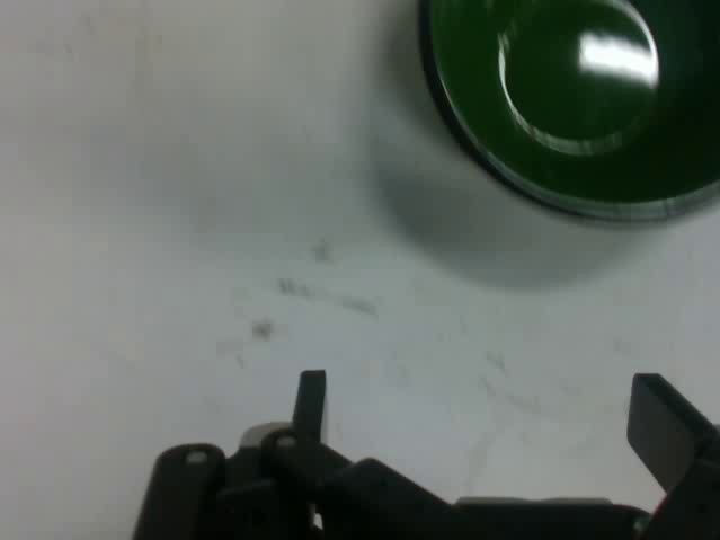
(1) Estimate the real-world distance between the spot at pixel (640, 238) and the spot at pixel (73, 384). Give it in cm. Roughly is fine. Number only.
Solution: 28
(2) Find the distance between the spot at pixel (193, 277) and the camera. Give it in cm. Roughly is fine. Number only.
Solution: 32
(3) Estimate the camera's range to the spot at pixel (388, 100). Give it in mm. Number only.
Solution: 324
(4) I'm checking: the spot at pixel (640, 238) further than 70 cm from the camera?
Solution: No.
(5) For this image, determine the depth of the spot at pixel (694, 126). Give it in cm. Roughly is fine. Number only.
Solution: 30
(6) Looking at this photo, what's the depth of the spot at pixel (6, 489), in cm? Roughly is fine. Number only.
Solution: 32
